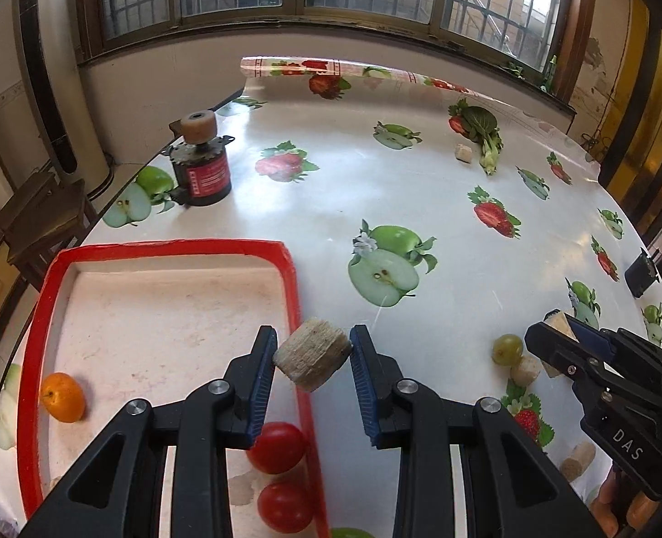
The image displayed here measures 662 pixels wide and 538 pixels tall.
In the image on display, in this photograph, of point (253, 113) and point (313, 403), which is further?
point (253, 113)

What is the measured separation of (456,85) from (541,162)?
0.873 ft

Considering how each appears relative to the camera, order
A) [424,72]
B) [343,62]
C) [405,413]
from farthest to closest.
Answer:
[424,72], [343,62], [405,413]

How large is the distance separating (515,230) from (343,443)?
0.307 metres

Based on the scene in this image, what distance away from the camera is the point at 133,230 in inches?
8.84

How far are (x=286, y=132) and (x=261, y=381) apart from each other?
0.367m

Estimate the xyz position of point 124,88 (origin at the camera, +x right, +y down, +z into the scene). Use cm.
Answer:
(-119.1, -105.7, 105.0)

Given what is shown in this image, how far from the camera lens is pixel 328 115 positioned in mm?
416

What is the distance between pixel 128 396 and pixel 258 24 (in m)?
1.348

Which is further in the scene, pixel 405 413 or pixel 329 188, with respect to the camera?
pixel 329 188

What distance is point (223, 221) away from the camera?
25.2cm

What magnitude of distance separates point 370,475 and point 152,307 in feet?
0.628

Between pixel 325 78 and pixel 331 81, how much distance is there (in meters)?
0.014

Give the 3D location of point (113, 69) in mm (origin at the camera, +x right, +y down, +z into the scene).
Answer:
(-1236, -1153, 933)

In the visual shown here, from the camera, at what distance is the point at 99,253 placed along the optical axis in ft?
0.556

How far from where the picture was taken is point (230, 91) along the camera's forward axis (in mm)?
1124

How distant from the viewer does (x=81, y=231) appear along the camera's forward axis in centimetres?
64.8

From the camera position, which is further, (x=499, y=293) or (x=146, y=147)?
(x=146, y=147)

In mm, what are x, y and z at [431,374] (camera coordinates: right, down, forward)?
(73, 76, 184)

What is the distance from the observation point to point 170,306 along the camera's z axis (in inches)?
7.19

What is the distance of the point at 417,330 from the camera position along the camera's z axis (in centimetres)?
20.5

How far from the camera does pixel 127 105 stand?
1142 millimetres

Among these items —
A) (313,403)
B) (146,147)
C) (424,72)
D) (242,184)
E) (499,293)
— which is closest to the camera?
(313,403)
